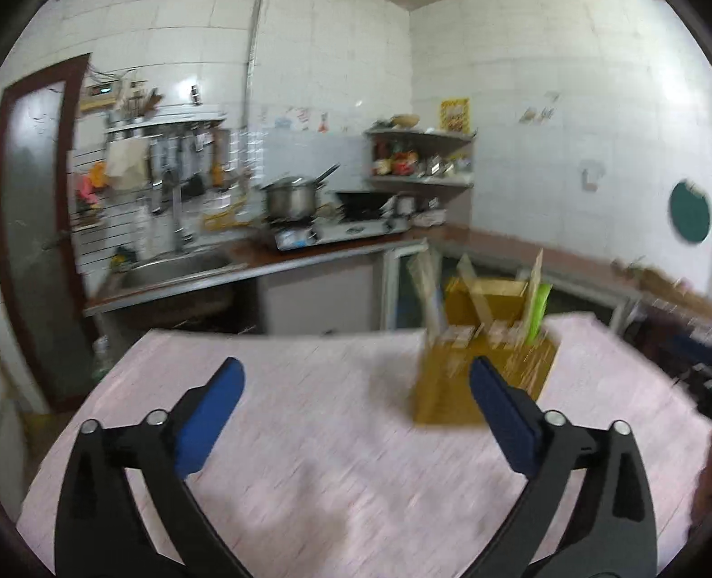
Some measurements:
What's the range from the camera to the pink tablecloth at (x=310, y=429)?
The pink tablecloth at (x=310, y=429) sits about 29.6cm away.
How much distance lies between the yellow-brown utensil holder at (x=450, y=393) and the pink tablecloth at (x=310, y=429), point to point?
I get 16.5cm.
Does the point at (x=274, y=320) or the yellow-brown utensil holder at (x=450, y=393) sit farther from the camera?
The point at (x=274, y=320) sits farther back.
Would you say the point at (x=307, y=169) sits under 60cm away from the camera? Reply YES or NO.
NO
